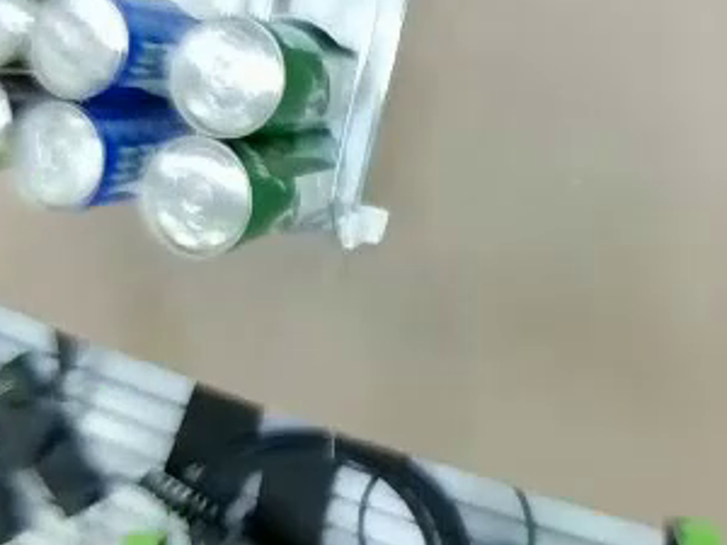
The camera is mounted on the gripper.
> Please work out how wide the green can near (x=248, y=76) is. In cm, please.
4.6 cm.
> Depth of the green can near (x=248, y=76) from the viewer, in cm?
34.4 cm.
